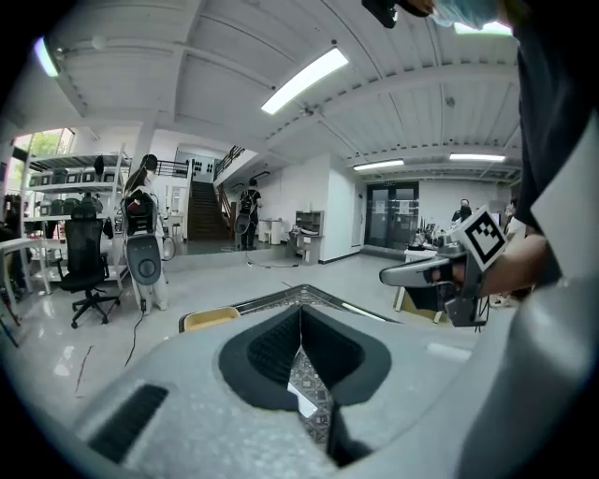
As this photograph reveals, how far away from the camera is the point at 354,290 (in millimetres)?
2155

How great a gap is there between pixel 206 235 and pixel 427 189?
7659 millimetres

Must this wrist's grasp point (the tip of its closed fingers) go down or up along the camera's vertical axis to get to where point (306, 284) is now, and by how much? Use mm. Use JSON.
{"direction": "down", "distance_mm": 222}

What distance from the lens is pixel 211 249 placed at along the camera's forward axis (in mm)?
2955

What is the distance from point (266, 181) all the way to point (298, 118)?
3.309 m

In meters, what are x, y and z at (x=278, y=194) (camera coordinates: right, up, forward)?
(-0.699, 1.429, 4.686)

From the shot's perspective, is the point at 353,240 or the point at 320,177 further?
the point at 353,240

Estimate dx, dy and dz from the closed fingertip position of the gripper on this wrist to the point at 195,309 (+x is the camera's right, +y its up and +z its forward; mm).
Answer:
(-1195, -788, 1188)

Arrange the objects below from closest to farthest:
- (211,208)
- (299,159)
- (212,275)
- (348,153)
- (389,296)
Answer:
(389,296) < (212,275) < (348,153) < (299,159) < (211,208)

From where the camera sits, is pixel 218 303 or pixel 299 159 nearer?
pixel 218 303

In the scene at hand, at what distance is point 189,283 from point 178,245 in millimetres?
1736

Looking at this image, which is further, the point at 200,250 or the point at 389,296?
the point at 200,250

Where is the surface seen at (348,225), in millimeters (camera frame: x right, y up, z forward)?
(1548, 311, 4258)

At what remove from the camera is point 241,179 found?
5.768 meters

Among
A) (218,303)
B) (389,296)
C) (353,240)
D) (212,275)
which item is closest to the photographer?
(218,303)

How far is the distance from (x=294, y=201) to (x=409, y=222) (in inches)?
159.15

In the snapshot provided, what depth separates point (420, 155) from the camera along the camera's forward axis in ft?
7.737

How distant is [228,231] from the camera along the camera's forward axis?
16.376 ft

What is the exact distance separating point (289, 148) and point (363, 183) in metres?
3.185

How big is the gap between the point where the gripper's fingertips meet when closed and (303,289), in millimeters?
648

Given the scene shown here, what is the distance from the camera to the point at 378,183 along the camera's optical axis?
4890mm

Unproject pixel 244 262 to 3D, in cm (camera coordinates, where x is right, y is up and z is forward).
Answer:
(-123.0, -60.4, 306.5)

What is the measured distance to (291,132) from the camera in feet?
7.732

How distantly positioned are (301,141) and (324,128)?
27.27 inches

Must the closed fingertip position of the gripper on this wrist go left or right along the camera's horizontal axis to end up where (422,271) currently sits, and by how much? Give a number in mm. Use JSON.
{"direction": "right", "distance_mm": 171}

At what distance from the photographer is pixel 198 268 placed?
7.888 feet

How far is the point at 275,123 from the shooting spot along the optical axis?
230.2 centimetres
